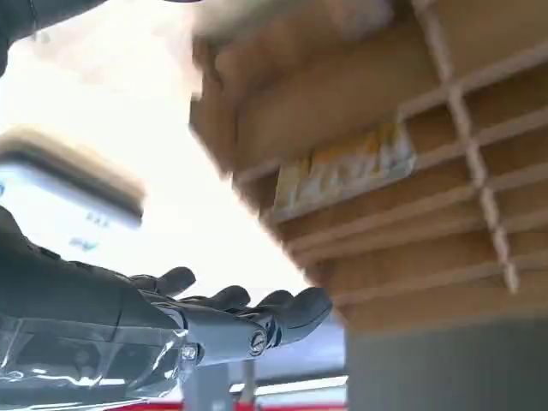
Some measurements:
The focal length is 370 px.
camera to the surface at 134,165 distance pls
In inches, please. 11.4 inches.
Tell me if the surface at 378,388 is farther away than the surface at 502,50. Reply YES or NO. YES.
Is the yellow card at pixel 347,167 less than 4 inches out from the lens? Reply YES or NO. NO.
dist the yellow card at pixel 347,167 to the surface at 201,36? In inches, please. 4.7 inches.
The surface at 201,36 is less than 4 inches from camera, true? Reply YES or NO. NO.
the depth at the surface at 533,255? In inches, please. 7.5 inches.
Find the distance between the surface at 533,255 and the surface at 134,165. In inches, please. 10.4 inches.
